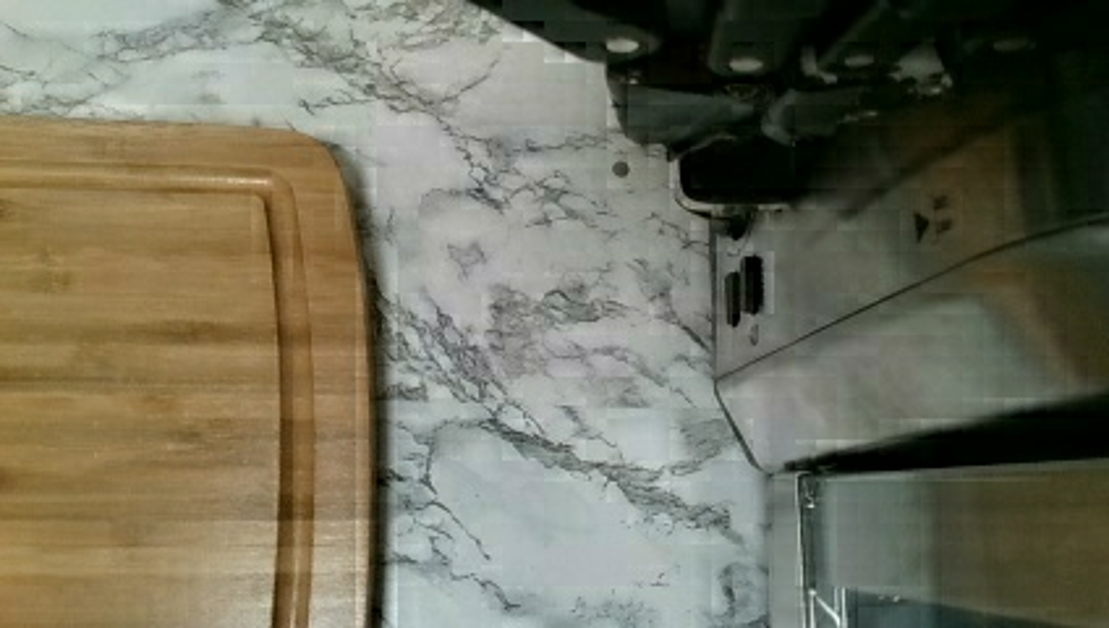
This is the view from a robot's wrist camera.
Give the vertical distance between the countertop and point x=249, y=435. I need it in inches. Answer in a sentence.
Its height is 0.7 inches.
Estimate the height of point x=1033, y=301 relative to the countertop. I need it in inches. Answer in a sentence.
Its height is 6.1 inches.
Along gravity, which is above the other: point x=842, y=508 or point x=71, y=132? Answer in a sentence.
It's point x=842, y=508.
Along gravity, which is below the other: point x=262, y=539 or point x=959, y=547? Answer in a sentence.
It's point x=262, y=539.
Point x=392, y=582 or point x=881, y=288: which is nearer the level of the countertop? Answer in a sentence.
It's point x=392, y=582.
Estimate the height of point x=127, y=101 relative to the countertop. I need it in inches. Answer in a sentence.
Its height is 0.0 inches.
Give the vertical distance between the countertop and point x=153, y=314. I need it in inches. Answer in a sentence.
It's 0.7 inches up.
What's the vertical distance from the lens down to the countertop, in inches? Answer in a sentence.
It's 10.5 inches up.
